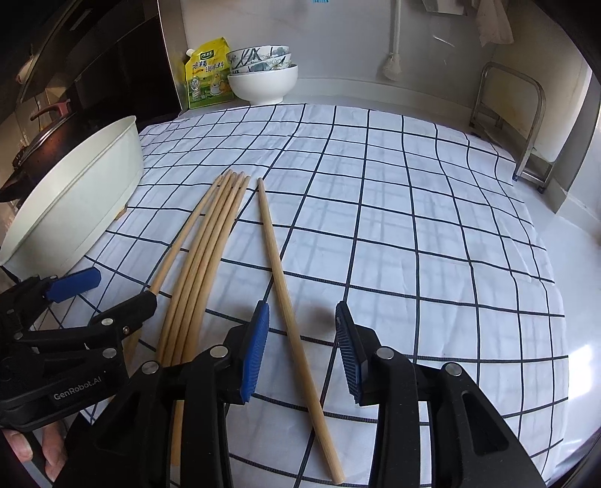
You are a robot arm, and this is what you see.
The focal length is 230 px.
### From the camera's point of view, which is nearer: the spot at [181, 115] or the spot at [197, 220]?
the spot at [197, 220]

### how far is the spot at [197, 220] from the spot at [346, 412] in real life
Use metres.
0.178 m

### From where this photo was taken, how far away is the spot at [114, 290]? Use metres.
0.144 m

### Let me know the depth of the spot at [346, 412]. Use metres.
0.096 m

### The spot at [424, 197] or the spot at [317, 400], which one's closer?
the spot at [317, 400]

### How long would a straight line from the spot at [317, 400] to the spot at [114, 290] be? Use metres.
0.175 m

### Under 0.06 m from the camera, the spot at [272, 331]?
no

